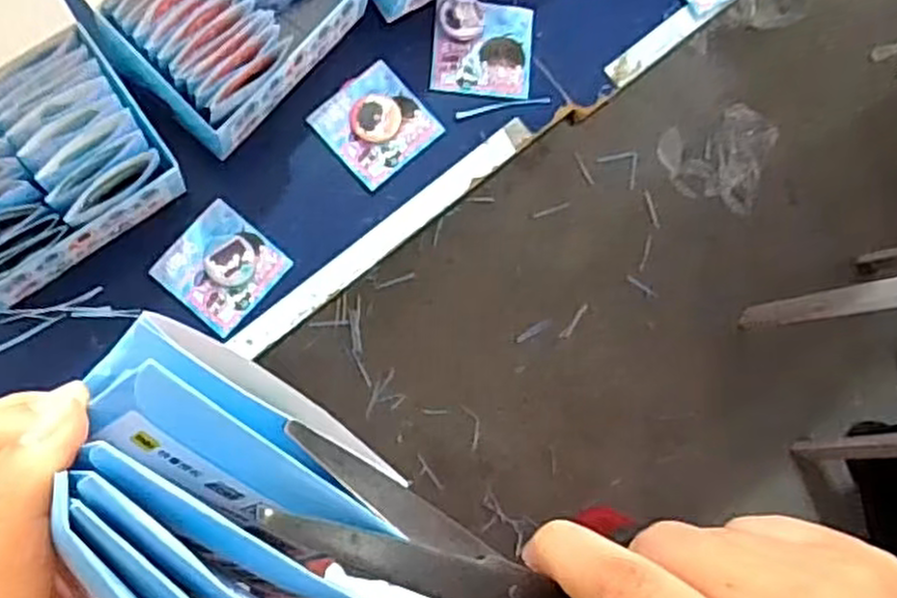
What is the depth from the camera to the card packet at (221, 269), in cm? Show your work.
Edges: (255, 228), (185, 307)
Physical size across the view: about 7.0 cm
Size in pixels = sqrt((255 - 185)^2 + (307 - 228)^2) = 106 px
Focal length: about 770 px
Depth = focal length * physical size / size in pixels = 770 * 7.0 / 106 = 50.8 cm
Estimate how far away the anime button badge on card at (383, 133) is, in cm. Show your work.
Edges: (341, 86), (409, 163)
Physical size across the view: about 7.0 cm
Size in pixels = sqrt((409 - 341)^2 + (163 - 86)^2) = 103 px
Depth = focal length * physical size / size in pixels = 770 * 7.0 / 103 = 52.3 cm
